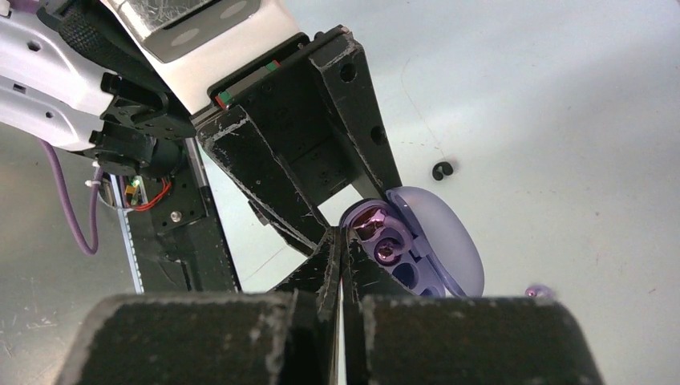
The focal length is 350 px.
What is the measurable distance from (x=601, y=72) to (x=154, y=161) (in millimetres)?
600

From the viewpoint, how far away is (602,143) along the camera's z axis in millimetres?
446

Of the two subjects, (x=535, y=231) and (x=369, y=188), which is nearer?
(x=369, y=188)

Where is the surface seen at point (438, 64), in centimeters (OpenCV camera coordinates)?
(13.5, -18.3, 48.6)

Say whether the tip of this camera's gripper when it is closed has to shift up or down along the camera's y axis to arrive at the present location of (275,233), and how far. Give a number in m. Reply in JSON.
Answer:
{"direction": "down", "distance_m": 0.035}

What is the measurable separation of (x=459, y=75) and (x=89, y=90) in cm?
42.9

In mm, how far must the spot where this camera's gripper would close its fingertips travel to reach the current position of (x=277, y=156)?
43

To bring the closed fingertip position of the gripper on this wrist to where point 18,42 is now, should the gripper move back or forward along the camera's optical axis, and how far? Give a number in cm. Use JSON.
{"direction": "forward", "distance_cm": 6.0}

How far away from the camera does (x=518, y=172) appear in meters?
0.447

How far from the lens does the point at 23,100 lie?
28.8cm

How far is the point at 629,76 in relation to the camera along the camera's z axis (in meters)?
0.463

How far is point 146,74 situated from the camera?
21.5cm

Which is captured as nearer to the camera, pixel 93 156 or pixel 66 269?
pixel 93 156

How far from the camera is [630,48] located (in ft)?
1.545

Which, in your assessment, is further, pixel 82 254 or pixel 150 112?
pixel 82 254

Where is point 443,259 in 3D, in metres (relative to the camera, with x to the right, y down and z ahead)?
(0.043, 0.028, 0.149)

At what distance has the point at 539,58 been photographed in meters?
0.477

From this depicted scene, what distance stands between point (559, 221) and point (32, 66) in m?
0.529

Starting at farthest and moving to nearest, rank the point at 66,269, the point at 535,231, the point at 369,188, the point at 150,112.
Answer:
the point at 66,269 → the point at 535,231 → the point at 150,112 → the point at 369,188

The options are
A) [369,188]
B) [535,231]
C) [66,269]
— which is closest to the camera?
[369,188]

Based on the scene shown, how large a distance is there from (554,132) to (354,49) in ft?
1.377

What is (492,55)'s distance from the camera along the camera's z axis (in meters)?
0.483

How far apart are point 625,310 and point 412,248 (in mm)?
408

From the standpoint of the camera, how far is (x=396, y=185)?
0.555ft

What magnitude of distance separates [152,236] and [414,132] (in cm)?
37.9

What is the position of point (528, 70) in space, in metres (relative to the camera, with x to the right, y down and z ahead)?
(0.257, -0.170, 0.474)

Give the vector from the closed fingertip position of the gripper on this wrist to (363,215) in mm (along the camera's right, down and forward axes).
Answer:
(10, -7, 6)
